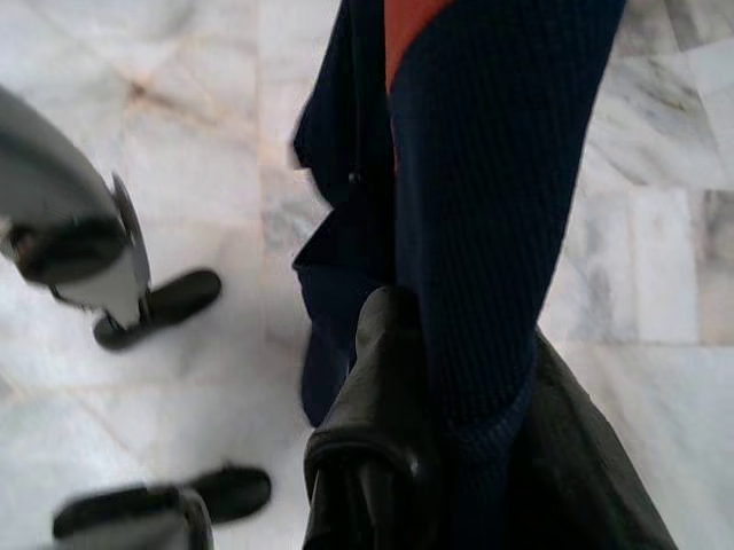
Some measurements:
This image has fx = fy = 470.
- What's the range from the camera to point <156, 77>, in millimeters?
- 818 mm
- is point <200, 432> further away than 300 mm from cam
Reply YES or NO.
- YES
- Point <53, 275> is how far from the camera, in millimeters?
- 344 mm
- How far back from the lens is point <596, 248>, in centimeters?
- 78.8 cm
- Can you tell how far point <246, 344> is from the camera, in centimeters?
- 67.6 cm
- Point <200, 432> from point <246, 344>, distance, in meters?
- 0.136 m
